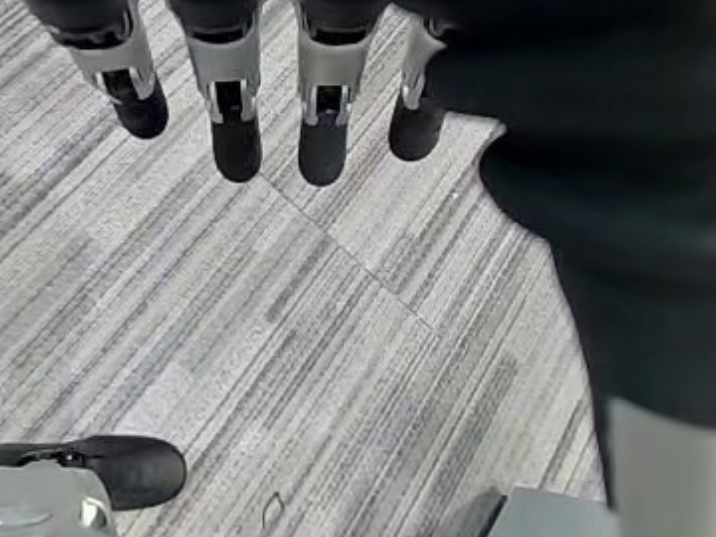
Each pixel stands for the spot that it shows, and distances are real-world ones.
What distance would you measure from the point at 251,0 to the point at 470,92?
5.3 cm

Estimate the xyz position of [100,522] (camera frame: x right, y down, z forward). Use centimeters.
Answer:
(-11.9, 11.7, 28.0)

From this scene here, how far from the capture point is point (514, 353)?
0.787 metres

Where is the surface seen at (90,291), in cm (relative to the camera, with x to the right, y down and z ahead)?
(-24.9, 2.2, 55.2)

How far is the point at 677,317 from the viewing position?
0.216 ft

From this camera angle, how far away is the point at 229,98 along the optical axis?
0.526 ft

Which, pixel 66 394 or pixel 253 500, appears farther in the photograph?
pixel 253 500

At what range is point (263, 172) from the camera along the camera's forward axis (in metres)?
0.656

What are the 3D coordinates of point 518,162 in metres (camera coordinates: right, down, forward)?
(0.017, -0.012, 0.070)

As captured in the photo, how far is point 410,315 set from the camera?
0.721m

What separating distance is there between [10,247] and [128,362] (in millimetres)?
148

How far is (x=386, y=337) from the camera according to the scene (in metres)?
0.701

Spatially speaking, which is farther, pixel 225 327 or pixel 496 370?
pixel 496 370

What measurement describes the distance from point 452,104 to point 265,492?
0.594 m

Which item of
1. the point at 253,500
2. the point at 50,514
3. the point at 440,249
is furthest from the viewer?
the point at 440,249

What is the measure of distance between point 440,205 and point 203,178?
29.6 centimetres

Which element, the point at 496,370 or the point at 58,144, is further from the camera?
the point at 496,370

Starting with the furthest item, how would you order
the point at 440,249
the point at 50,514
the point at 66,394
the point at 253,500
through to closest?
the point at 440,249, the point at 253,500, the point at 66,394, the point at 50,514

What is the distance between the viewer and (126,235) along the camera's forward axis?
575 mm

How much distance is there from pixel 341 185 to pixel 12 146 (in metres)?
0.340

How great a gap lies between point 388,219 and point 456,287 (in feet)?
0.388

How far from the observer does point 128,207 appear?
0.580m

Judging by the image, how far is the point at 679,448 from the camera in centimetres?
7.6
